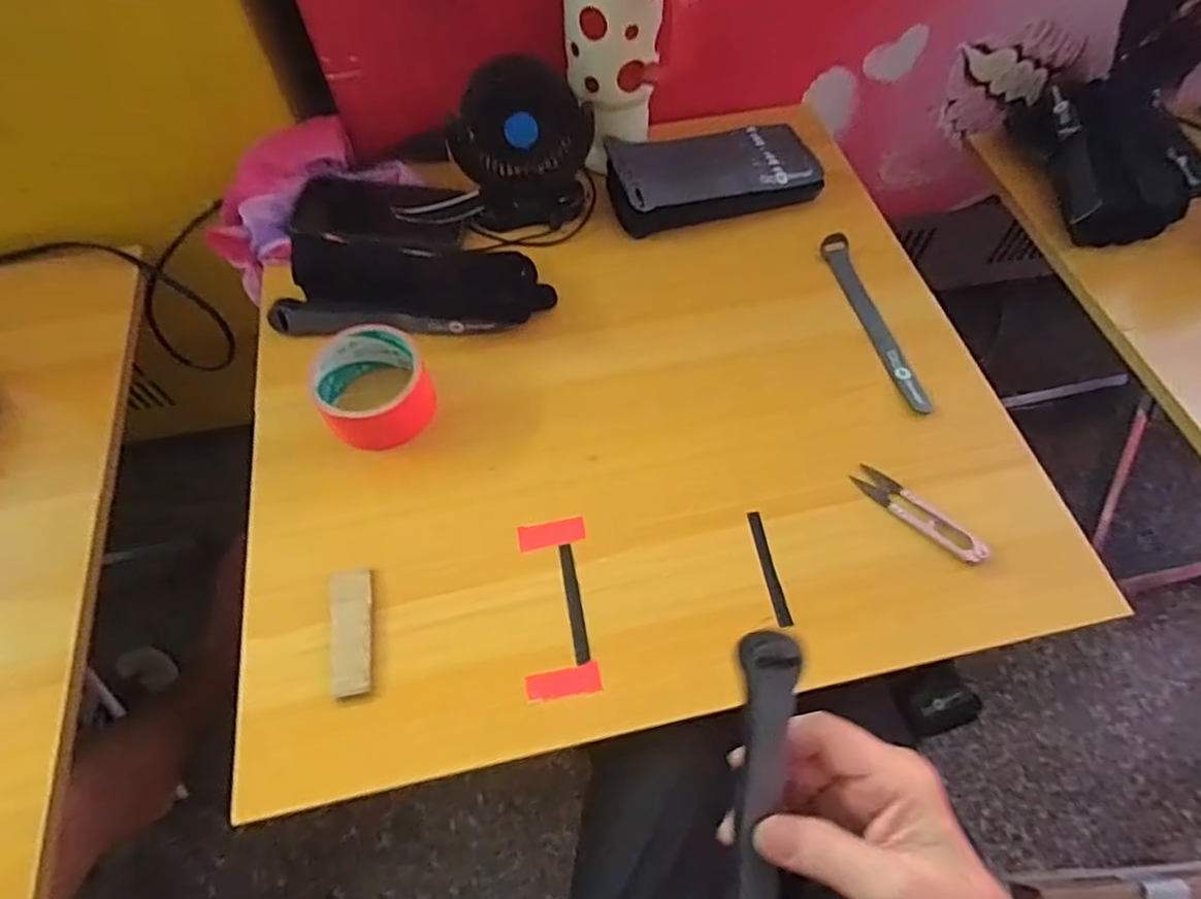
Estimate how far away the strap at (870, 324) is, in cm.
55.5
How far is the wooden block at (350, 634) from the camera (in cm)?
42.6
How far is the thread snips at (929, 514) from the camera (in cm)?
46.6
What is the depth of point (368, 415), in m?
0.476
